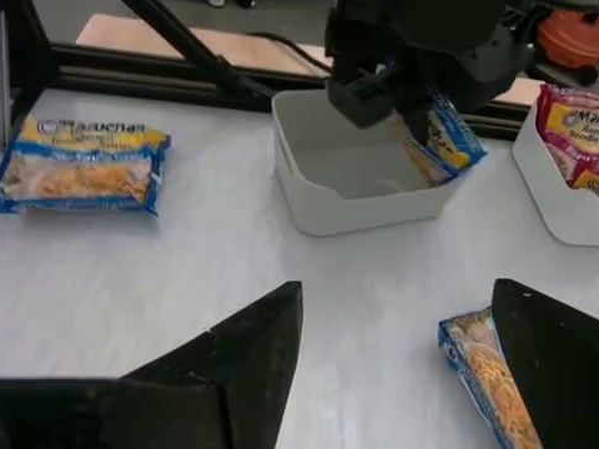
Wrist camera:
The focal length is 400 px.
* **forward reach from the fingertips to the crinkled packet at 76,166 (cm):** 25.7
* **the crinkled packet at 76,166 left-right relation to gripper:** left
